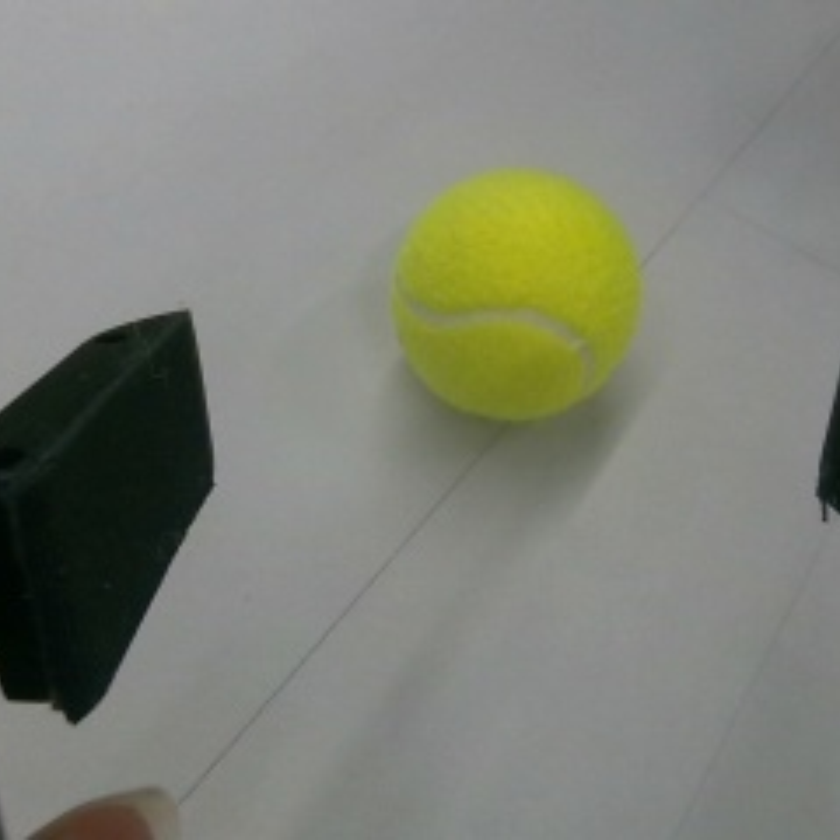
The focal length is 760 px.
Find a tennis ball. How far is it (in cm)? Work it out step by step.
Position in the image: (516, 264)
Edges: (516, 169), (516, 418)
Span in the image = 418 - 169 = 249 px
Actual span ≈ 6.1 cm
Distance = focal length * actual span / span in the image = 760 * 6.1 / 249 = 18.6 cm
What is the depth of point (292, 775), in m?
0.168
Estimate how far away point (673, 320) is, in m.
0.251
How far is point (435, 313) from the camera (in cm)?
18.4
